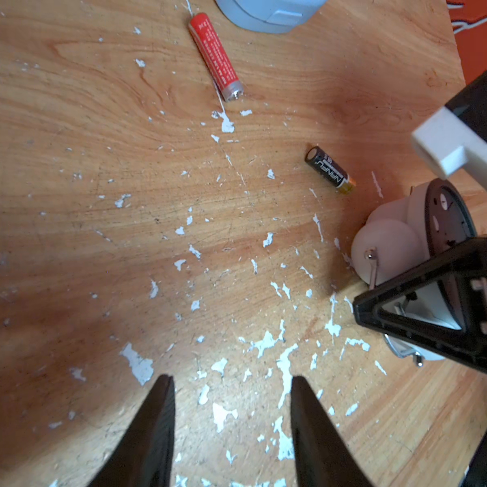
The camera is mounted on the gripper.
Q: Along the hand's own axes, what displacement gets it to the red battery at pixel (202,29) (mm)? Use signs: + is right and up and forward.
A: [-23, 118, 137]
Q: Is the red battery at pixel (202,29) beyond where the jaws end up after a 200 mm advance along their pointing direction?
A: no
